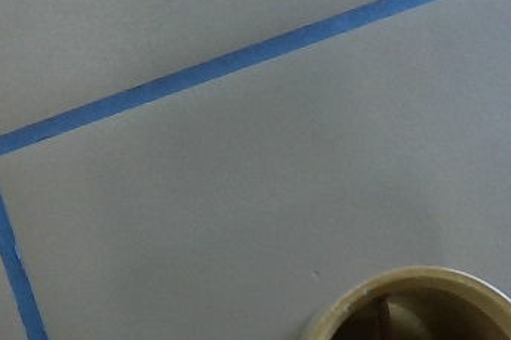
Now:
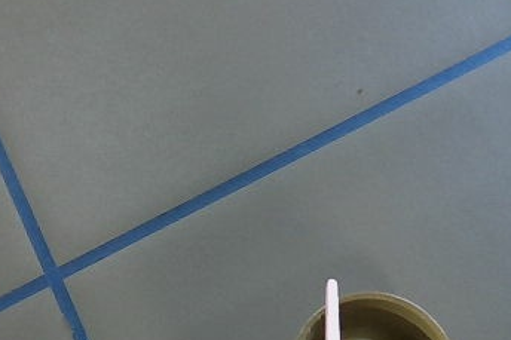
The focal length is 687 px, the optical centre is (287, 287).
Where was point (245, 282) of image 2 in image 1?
[239, 199]
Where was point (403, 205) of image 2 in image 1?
[466, 123]
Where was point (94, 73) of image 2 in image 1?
out of view
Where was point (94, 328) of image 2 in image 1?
[26, 233]
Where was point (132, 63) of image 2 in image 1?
out of view
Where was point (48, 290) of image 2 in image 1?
out of view
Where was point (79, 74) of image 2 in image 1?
out of view
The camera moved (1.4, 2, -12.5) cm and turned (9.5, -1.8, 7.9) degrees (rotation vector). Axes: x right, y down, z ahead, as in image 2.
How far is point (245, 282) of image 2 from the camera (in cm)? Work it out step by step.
Same point in image 1: (239, 199)
Lens distortion: small
Without the rotation = (239, 199) rotated by (-9.5, 1.8, -7.9) degrees = (257, 319)
Shift in y = 319 − 282 = 37 px
Pixels from centre = 319 − 287 = 32 px
Depth = (focal length × move down − pixels from centre × move ahead) / shift = (687 × 2 − 32 × (-12.5)) / 37 = (1374 − (-400)) / 37 = 1774 / 37 = 47.9 cm
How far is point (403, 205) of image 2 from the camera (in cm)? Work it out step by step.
Same point in image 1: (466, 123)
Lens distortion: small
Without the rotation = (466, 123) rotated by (-9.5, 1.8, -7.9) degrees = (468, 215)
Shift in x = 468 − 403 = 65 px
Pixels from centre = 468 − 287 = 181 px
Depth = (focal length × move right − pixels from centre × move ahead) / shift = (687 × 1.4 − 181 × (-12.5)) / 65 = (961.8 − (-2262.5)) / 65 = 3224.3 / 65 = 49.6 cm
